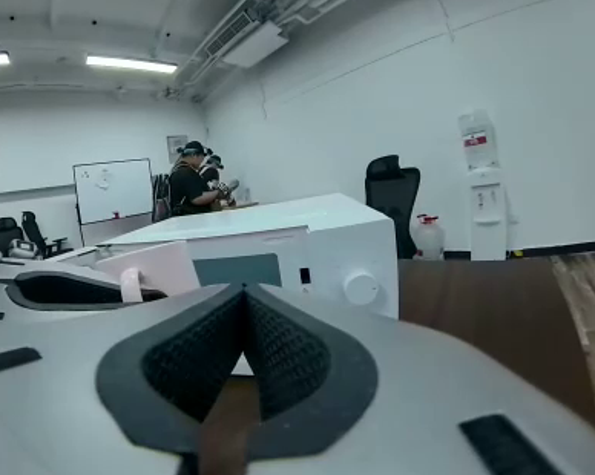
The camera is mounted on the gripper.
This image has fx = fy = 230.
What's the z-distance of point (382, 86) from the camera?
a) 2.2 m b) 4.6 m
a
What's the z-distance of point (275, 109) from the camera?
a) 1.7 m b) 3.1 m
b
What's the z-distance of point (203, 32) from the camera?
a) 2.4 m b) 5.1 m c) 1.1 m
a
